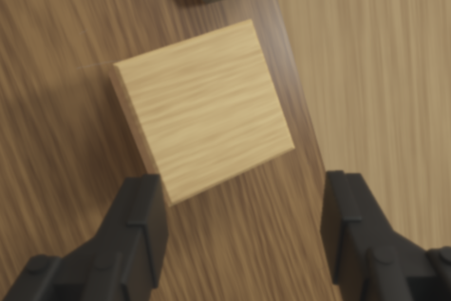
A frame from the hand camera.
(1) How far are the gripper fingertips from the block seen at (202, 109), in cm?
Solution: 4.5
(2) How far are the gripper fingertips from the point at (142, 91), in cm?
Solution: 5.7
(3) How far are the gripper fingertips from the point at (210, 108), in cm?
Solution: 4.5
